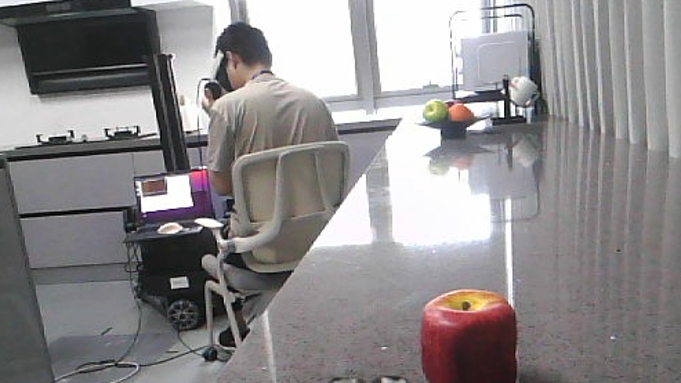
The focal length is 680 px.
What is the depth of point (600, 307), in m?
0.599
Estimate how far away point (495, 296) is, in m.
0.452
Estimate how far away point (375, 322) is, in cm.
61.8
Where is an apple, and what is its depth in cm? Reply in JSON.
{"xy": [470, 325], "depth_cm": 41.8}
